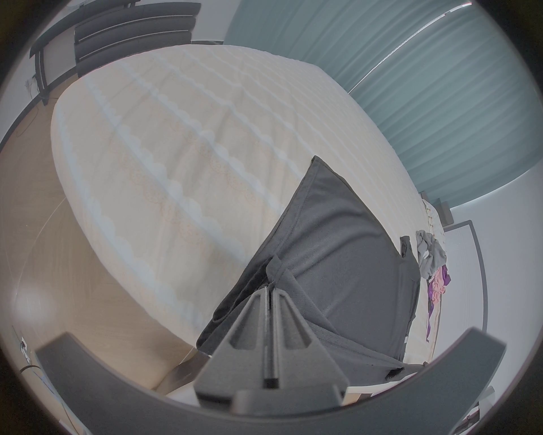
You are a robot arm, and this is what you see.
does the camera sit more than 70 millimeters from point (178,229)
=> Yes.
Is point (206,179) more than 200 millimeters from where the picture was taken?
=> No.
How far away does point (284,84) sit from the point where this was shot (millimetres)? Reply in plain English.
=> From where the picture was taken, point (284,84) is about 337 millimeters away.
